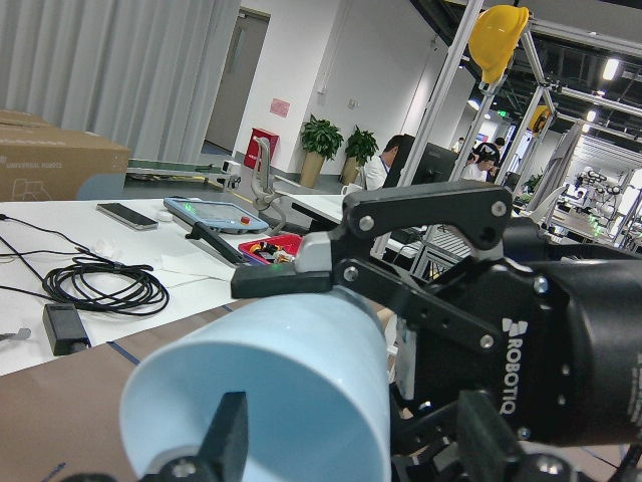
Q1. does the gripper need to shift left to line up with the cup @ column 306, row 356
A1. yep

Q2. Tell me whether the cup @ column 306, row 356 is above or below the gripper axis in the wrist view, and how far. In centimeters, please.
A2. up: 3.2 centimeters

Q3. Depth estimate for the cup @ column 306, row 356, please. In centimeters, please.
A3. around 12.0 centimeters

